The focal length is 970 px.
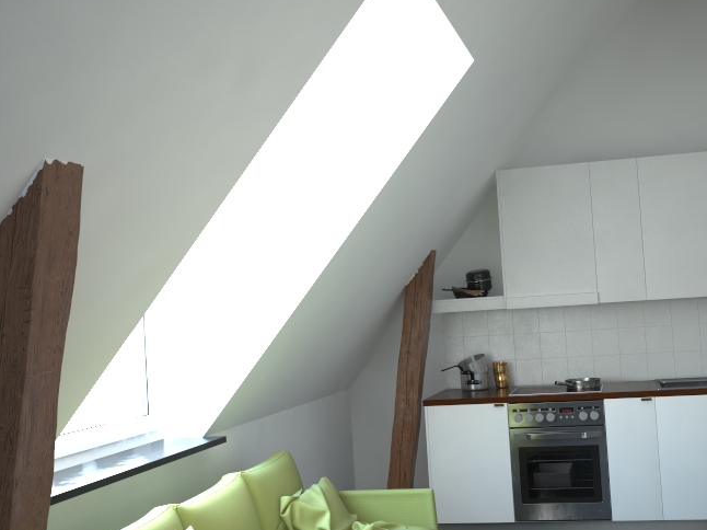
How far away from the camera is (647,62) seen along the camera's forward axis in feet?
21.3

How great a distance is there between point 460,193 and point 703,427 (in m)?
2.00

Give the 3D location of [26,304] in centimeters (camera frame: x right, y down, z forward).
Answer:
(-71, 9, 216)

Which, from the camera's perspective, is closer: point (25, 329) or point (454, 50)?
point (25, 329)

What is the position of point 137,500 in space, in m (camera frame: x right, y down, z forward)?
(-0.87, 0.96, 4.01)

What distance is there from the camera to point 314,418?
6.21 m

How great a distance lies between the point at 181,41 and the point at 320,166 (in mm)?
2226

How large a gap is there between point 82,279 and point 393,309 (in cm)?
394

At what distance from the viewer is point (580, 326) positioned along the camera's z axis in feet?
21.5

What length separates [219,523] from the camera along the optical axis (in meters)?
3.81

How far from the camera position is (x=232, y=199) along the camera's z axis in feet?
15.2

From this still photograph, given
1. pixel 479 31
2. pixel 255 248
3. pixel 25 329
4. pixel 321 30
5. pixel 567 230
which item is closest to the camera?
pixel 25 329

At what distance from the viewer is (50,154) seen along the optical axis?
2.17 meters

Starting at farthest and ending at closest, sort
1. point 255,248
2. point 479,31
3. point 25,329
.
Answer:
point 255,248
point 479,31
point 25,329

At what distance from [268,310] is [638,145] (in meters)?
3.20

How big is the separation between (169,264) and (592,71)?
439 cm

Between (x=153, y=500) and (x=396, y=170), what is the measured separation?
178 cm

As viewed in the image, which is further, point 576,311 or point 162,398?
point 576,311

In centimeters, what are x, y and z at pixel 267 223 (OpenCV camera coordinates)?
(-40, -19, 457)

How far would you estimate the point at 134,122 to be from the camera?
2.36 m

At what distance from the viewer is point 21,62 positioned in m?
1.90

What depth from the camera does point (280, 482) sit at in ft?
14.9

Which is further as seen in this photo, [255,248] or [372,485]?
[372,485]
